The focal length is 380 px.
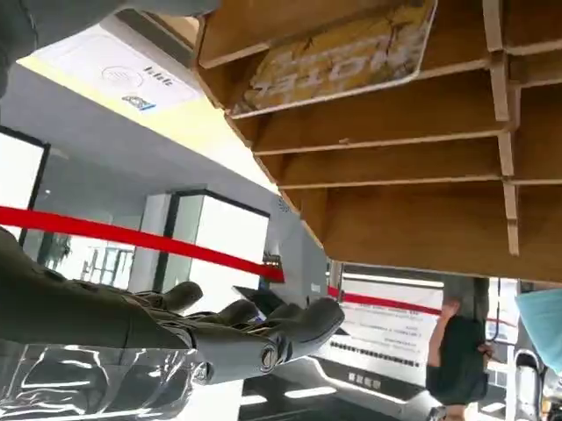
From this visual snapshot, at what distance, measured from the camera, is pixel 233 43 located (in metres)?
0.144

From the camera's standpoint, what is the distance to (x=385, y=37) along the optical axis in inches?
4.13

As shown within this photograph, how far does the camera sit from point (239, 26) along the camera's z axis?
0.475ft

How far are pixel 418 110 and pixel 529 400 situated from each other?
201.1 cm

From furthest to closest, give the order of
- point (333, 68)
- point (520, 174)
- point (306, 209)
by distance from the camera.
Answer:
1. point (306, 209)
2. point (520, 174)
3. point (333, 68)

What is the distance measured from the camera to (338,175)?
18.5 centimetres

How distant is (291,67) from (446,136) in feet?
0.205

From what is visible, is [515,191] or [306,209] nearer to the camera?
[515,191]

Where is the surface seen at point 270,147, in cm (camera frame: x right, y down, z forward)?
(-0.6, -2.9, 17.8)

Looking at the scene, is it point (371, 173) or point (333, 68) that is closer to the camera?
point (333, 68)

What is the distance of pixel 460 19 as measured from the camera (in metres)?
0.126

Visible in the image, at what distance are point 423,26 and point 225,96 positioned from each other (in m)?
0.089

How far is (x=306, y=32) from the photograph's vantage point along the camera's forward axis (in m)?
0.126

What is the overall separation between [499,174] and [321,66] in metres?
0.086

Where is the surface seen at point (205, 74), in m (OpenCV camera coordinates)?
(-0.032, -0.057, 0.157)

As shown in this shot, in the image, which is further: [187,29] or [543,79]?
[187,29]

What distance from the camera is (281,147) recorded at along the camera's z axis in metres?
0.175

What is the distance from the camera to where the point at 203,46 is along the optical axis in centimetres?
15.3

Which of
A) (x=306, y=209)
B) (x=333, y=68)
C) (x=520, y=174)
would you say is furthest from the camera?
(x=306, y=209)

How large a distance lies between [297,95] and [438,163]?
3.34 inches

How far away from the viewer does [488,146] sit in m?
0.157

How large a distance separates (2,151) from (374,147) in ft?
10.350

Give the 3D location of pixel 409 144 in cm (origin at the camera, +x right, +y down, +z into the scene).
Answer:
(5.6, -2.9, 17.3)
